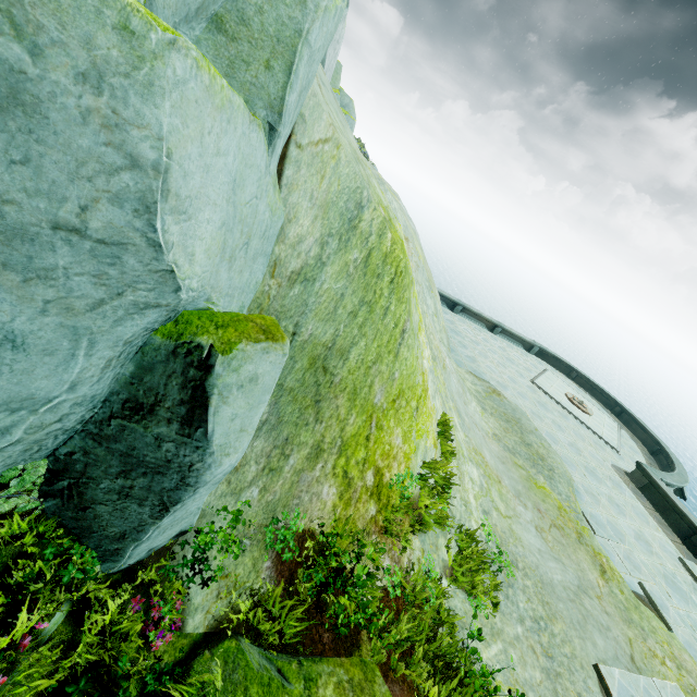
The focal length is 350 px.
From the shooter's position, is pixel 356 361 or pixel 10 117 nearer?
pixel 10 117

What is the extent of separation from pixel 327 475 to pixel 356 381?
54.1 inches

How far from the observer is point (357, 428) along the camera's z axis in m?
5.12

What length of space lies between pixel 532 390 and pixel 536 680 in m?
16.5

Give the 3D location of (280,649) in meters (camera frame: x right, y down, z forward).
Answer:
(-0.78, 3.43, 3.97)

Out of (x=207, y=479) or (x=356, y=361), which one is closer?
(x=207, y=479)

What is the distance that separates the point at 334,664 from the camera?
12.2 feet

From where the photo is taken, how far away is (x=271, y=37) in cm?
274

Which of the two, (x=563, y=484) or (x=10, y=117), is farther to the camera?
(x=563, y=484)

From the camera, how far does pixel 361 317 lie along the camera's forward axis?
480 cm

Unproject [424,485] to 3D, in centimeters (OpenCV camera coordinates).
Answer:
(131, 236, 602)

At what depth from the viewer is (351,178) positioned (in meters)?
4.28

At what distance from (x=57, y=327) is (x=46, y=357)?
0.86 feet

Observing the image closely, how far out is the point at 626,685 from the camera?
6527 mm

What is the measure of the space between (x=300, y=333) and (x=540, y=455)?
1198cm

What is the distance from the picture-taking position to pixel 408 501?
5.86 m

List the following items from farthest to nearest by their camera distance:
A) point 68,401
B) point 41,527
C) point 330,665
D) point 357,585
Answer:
point 357,585 > point 330,665 > point 41,527 > point 68,401

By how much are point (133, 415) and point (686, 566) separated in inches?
738

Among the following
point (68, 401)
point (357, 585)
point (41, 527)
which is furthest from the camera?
point (357, 585)

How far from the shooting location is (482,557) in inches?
268

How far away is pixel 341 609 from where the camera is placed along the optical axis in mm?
4324

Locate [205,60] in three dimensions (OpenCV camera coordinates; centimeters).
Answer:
(-76, -154, 186)

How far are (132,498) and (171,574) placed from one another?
4.48 feet
